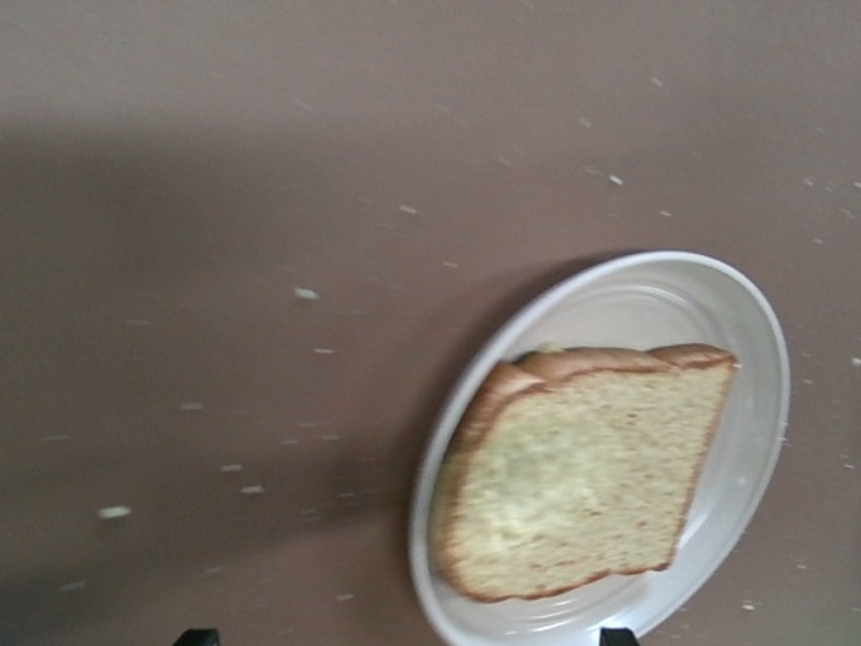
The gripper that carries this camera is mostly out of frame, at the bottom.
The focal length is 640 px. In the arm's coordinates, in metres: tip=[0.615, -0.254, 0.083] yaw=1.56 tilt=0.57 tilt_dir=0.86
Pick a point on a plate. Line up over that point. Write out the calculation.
Plate: at (648, 300)
Going straight down, the gripper lands at: (317, 477)
Error right in the image ≈ 0.143 m
Error up in the image ≈ 0.049 m
Image right, in the arm's axes = (cos(yaw), sin(yaw)) = (cos(1.56), sin(1.56)) = (0.011, 1.000)
Image up, in the arm's axes = (-sin(yaw), cos(yaw)) = (-1.000, 0.011)
Move = error right × image right + error up × image up = 0.143 × (0.011, 1.000) + 0.049 × (-1.000, 0.011) = (-0.047, 0.144) m
New position = tip + move = (0.615, -0.254) + (-0.047, 0.144) = (0.568, -0.110) m
Distance to move = √((-0.047)² + 0.144²) = 0.151 m
Lined up already (within 0.02 m)? 0.151 ≥ 0.02, so no
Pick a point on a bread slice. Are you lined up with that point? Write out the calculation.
Bread slice: at (567, 482)
Going straight down, the gripper lands at: (317, 477)
Error right in the image ≈ 0.096 m
Error up in the image ≈ -0.018 m
Image right, in the arm's axes = (cos(yaw), sin(yaw)) = (cos(1.56), sin(1.56)) = (0.011, 1.000)
Image up, in the arm's axes = (-sin(yaw), cos(yaw)) = (-1.000, 0.011)
Move = error right × image right + error up × image up = 0.096 × (0.011, 1.000) + (-0.018) × (-1.000, 0.011) = (0.019, 0.096) m
New position = tip + move = (0.615, -0.254) + (0.019, 0.096) = (0.634, -0.158) m
Distance to move = √(0.019² + 0.096²) = 0.098 m
Lined up (within 0.02 m)? 0.098 ≥ 0.02, so no
